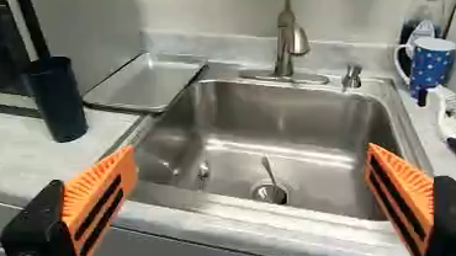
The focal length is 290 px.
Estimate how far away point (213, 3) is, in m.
0.913
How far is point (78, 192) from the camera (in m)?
0.132
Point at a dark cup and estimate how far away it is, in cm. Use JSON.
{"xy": [52, 83], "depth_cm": 55.1}
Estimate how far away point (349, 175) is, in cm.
78.7
